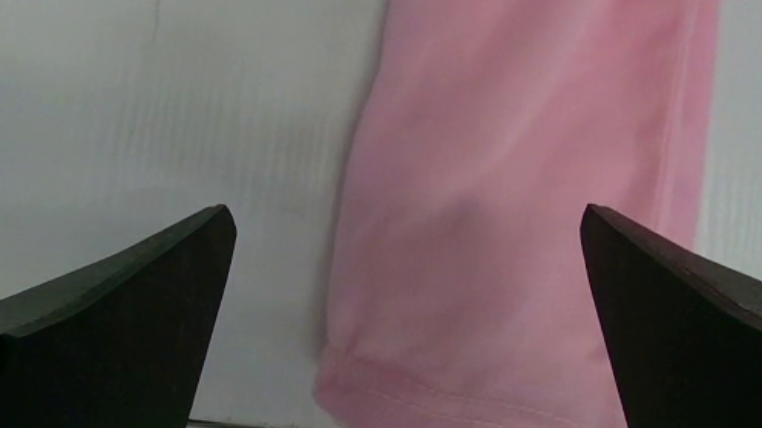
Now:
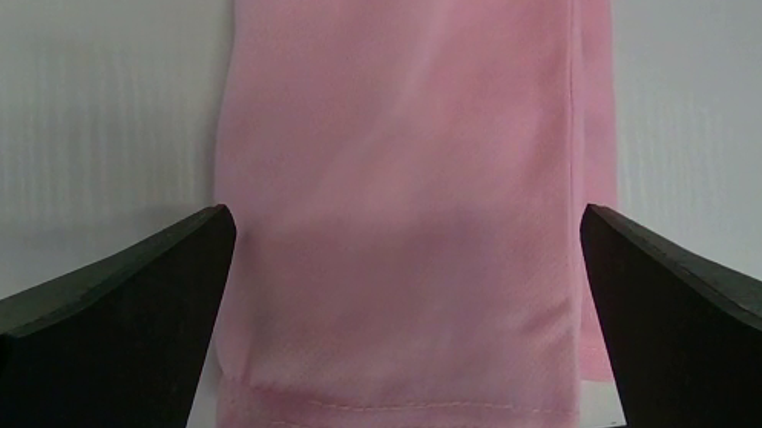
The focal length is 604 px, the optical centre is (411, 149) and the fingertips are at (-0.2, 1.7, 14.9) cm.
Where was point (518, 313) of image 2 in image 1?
[590, 338]
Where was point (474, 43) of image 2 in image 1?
[585, 94]
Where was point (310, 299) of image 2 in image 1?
[414, 291]
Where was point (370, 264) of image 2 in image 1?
[469, 270]
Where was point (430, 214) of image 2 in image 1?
[525, 237]
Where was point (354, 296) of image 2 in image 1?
[452, 295]
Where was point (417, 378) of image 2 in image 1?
[494, 377]
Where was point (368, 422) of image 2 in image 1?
[448, 407]
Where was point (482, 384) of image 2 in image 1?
[548, 394]
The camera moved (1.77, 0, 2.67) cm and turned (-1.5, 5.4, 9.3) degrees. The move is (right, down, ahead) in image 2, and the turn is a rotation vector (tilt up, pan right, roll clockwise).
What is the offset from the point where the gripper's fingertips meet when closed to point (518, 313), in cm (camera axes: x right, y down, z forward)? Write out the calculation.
Same point in image 1: (590, 338)
Lens distortion: small
With the camera's turn undone = (590, 338) rotated by (1.5, -5.4, -9.3) degrees = (555, 291)
Disparity in x = 555 - 518 = 37 px
Pixels from centre = 555 - 411 = 144 px
Depth = (focal length · move right - pixels from centre · move ahead) / disparity = (604 · 1.77 - 144 · 2.67) / 37 = (1069.08 - 384.48) / 37 = 684.6 / 37 = 18.5 cm
Right of the camera = (x - centre x) · depth / focal length = (518 - 411) · 18.5 / 604 = 3.3 cm
Down from the camera = (y - centre y) · depth / focal length = (313 - 149) · 18.5 / 604 = 5.0 cm
From the fingertips = (right, down, depth) - fingertips = (3.3, 5.0, 18.5) - (-0.2, 1.7, 14.9) = (3.5, 3.3, 3.6) cm
Between the fingers? no
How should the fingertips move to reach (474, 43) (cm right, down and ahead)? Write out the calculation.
Same point in image 1: (585, 94)
Lens distortion: small
With the camera's turn undone = (585, 94) rotated by (1.5, -5.4, -9.3) degrees = (513, 57)
Disparity in x = 513 - 474 = 39 px
Pixels from centre = 513 - 411 = 102 px
Depth = (focal length · move right - pixels from centre · move ahead) / disparity = (604 · 1.77 - 102 · 2.67) / 39 = (1069.08 - 272.34) / 39 = 796.74 / 39 = 20.4 cm
Right of the camera = (x - centre x) · depth / focal length = (474 - 411) · 20.4 / 604 = 2.1 cm
Down from the camera = (y - centre y) · depth / focal length = (43 - 149) · 20.4 / 604 = -3.6 cm
From the fingertips = (right, down, depth) - fingertips = (2.1, -3.6, 20.4) - (-0.2, 1.7, 14.9) = (2.3, -5.3, 5.5) cm
Between the fingers? no
